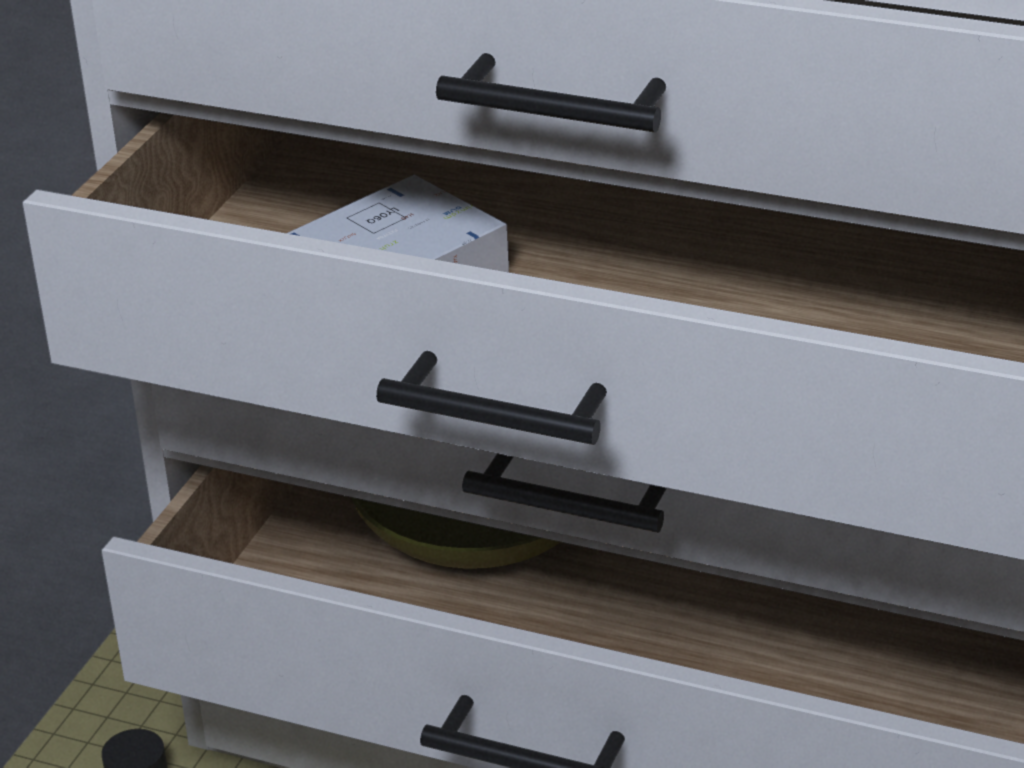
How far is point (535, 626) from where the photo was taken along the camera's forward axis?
1.322 m

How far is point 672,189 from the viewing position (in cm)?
109.2

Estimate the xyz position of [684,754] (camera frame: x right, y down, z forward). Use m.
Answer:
(0.084, 0.180, 1.171)

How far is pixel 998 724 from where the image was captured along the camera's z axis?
1242 millimetres

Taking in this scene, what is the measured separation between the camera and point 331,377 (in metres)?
1.104

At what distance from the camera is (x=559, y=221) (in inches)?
49.50

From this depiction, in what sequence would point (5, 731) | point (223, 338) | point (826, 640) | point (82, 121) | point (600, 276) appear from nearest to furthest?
point (223, 338) < point (600, 276) < point (826, 640) < point (5, 731) < point (82, 121)

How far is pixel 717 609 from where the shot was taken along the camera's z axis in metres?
1.327

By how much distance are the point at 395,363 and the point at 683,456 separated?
0.138 meters

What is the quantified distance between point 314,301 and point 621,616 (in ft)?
1.081

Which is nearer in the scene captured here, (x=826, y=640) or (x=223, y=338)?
(x=223, y=338)

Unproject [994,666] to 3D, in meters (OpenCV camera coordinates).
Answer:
(0.257, 0.150, 1.279)

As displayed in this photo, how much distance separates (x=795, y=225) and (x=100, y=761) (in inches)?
20.87

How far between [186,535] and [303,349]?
0.251 meters

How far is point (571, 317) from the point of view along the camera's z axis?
1.033m

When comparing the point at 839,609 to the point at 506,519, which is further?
the point at 839,609

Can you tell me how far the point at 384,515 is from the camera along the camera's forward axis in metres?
1.389

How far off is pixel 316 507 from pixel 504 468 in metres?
0.261

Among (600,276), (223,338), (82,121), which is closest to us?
(223,338)

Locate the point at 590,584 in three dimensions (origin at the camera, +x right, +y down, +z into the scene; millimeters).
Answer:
(44, 113, 1350)

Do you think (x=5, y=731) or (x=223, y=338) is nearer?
(x=223, y=338)

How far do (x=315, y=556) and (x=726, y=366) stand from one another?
431mm

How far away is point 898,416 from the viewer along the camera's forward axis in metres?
0.997
